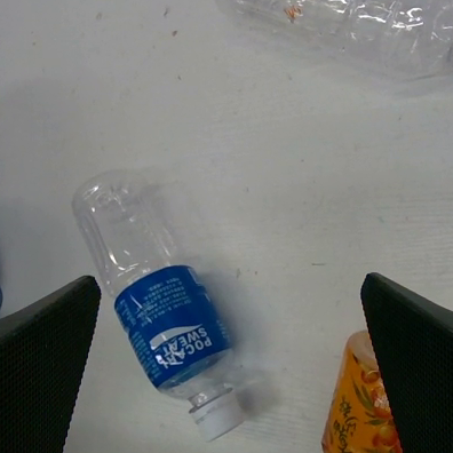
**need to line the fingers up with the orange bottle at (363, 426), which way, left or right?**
Right.

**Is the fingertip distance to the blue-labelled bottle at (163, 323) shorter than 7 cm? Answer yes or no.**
No.

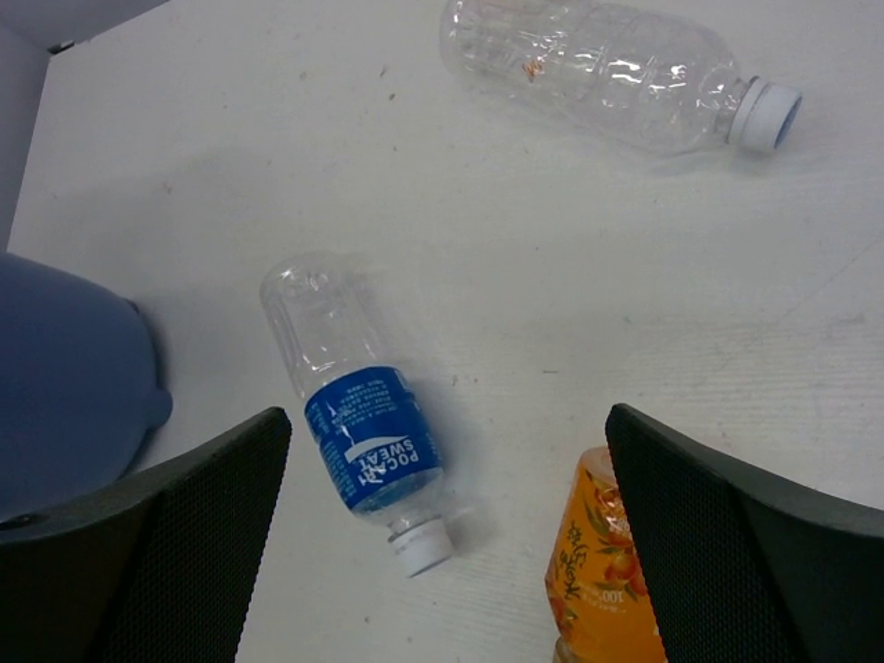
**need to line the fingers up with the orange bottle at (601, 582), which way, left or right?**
Right.

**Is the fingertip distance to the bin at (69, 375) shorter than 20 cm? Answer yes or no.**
No.

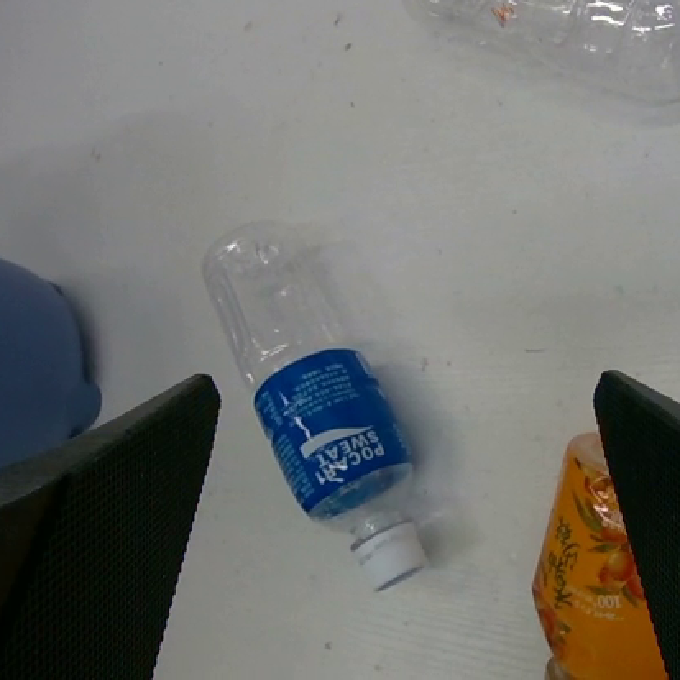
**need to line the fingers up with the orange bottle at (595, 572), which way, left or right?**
Right.

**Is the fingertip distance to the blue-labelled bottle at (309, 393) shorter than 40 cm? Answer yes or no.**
Yes.

